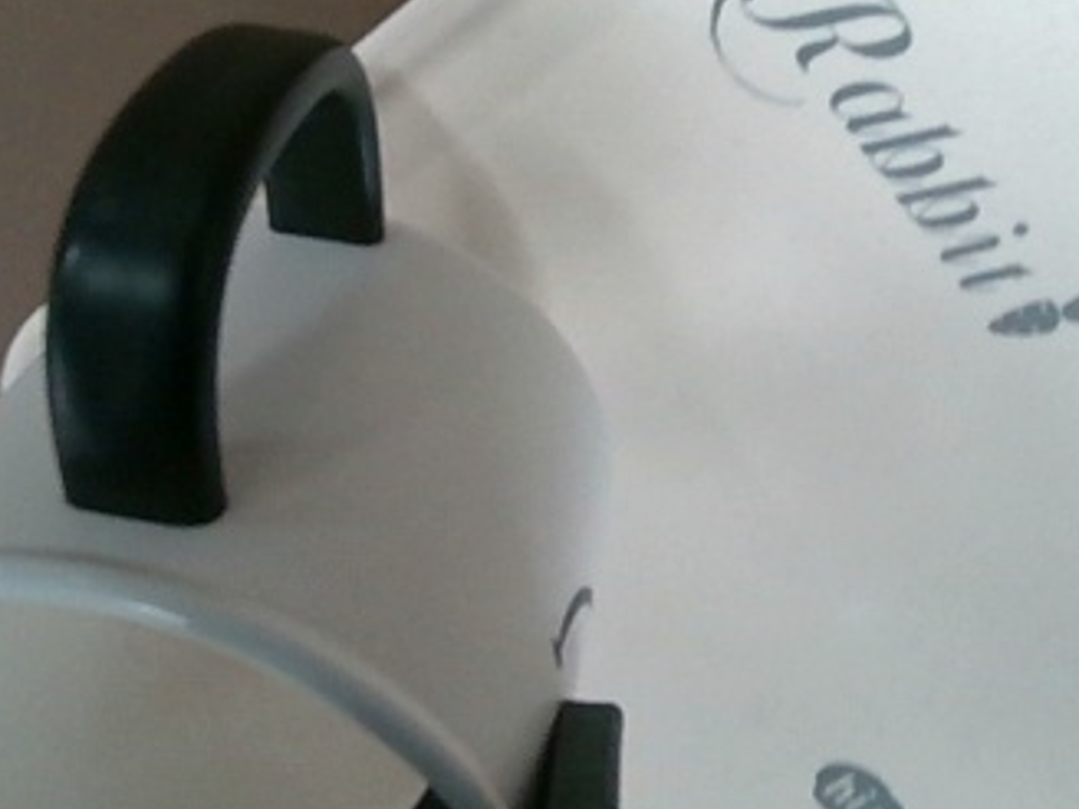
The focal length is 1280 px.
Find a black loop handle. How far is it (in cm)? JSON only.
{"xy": [254, 103], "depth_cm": 12.5}
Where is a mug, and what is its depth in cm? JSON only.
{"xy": [231, 590], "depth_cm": 12.2}
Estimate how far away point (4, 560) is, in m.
0.121
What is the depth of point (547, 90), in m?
0.210
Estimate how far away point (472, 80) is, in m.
0.209
